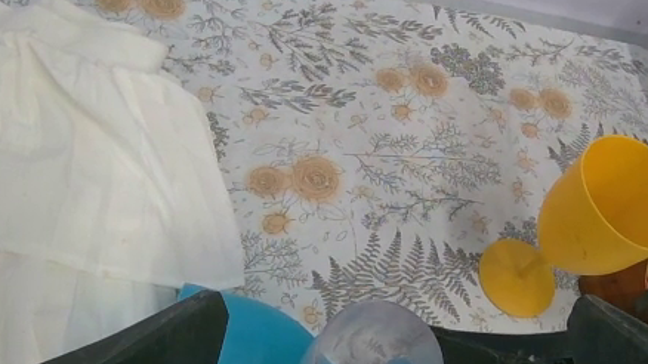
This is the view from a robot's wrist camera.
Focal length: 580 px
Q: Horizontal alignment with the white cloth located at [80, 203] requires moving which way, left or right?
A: left
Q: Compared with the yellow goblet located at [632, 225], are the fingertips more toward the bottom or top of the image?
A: bottom
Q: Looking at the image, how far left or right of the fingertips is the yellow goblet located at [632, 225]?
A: right: 169 millimetres
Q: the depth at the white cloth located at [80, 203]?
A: 379 millimetres
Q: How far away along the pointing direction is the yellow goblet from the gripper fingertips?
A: 188 millimetres
